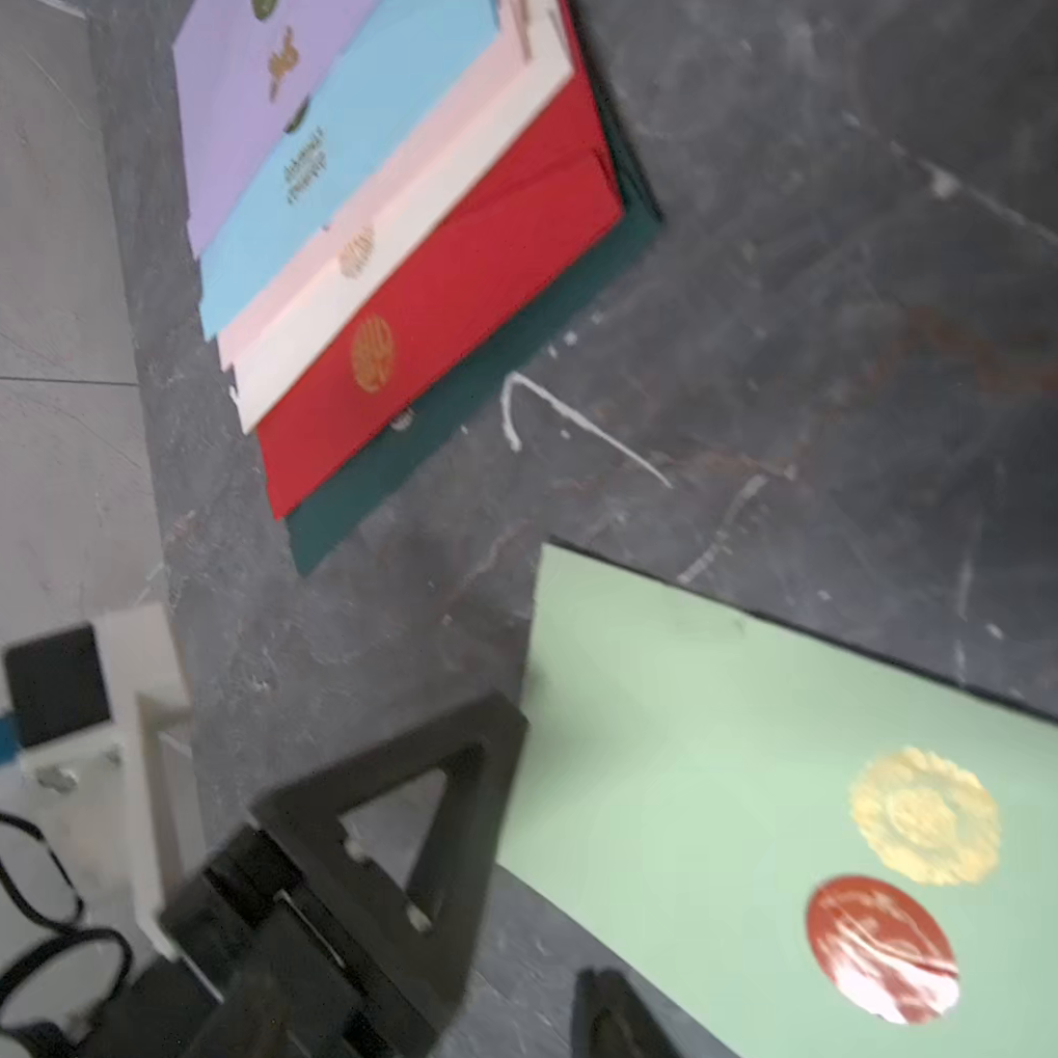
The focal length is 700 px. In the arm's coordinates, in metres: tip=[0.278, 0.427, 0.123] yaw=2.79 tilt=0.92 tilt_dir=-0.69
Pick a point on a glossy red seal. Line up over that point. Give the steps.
Glossy red seal: pixel (880, 951)
Spot straight below the gripper: (812, 776)
Gap right in the picture ≈ 0.017 m
Gap up in the picture ≈ -0.033 m
Picture right, in the arm's axes = (cos(yaw), sin(yaw)) = (cos(2.79), sin(2.79)) = (-0.939, 0.344)
Picture up, in the arm's axes = (-sin(yaw), cos(yaw)) = (-0.344, -0.939)
Move = gap right × picture right + gap up × picture up = 0.017 × (-0.939, 0.344) + (-0.033) × (-0.344, -0.939) = (-0.005, 0.037) m
New position = tip + move = (0.278, 0.427) + (-0.005, 0.037) = (0.273, 0.464) m
Distance to move = √((-0.005)² + 0.037²) = 0.037 m
Already lined up (within 0.02 m)? 0.037 ≥ 0.02, so no
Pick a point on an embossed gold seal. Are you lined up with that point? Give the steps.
Embossed gold seal: pixel (926, 817)
Spot straight below the gripper: (812, 776)
Gap right in the picture ≈ 0.022 m
Gap up in the picture ≈ 0.000 m
Picture right, in the arm's axes = (cos(yaw), sin(yaw)) = (cos(2.79), sin(2.79)) = (-0.939, 0.344)
Picture up, in the arm's axes = (-sin(yaw), cos(yaw)) = (-0.344, -0.939)
Move = gap right × picture right + gap up × picture up = 0.022 × (-0.939, 0.344) + 0.000 × (-0.344, -0.939) = (-0.021, 0.008) m
New position = tip + move = (0.278, 0.427) + (-0.021, 0.008) = (0.257, 0.435) m
Distance to move = √((-0.021)² + 0.008²) = 0.022 m
Lined up (within 0.02 m)? 0.022 ≥ 0.02, so no
